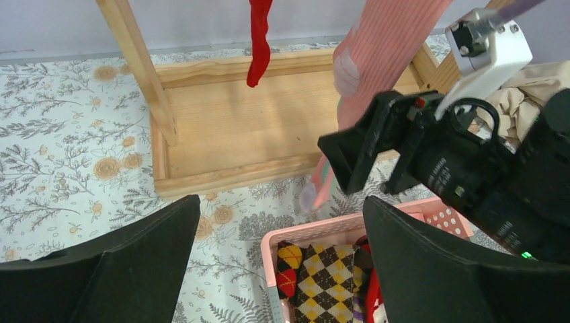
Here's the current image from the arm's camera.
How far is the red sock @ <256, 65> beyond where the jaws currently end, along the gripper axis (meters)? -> Roughly 0.254 meters.
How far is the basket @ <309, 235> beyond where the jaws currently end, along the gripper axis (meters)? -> Roughly 0.111 meters.
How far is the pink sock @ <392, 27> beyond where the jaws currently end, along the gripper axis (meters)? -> Roughly 0.156 meters.
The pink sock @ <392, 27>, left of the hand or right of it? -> Right.
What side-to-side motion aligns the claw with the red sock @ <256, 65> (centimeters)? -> Left 3.7 centimeters.
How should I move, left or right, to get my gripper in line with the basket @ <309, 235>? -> Right.
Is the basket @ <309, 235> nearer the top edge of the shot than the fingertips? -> No.
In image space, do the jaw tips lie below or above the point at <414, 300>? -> Above.
